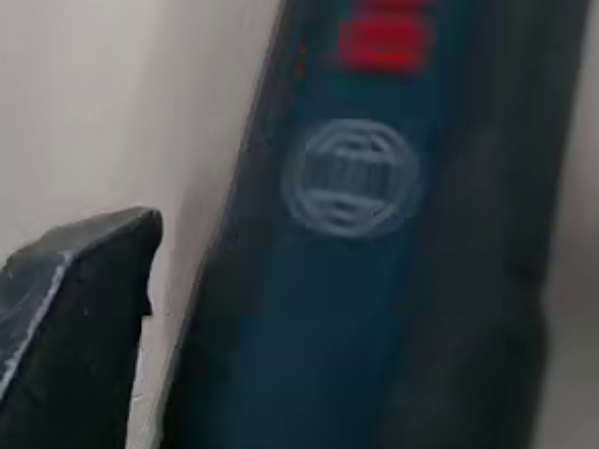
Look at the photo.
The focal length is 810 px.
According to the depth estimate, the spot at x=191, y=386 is 0.081 metres from the camera.
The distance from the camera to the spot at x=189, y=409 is 0.080 metres.
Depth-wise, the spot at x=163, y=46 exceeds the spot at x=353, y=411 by 0.042 metres.
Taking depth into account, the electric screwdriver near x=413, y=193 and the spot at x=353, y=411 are 0.021 metres apart.
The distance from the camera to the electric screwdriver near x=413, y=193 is 0.078 metres.
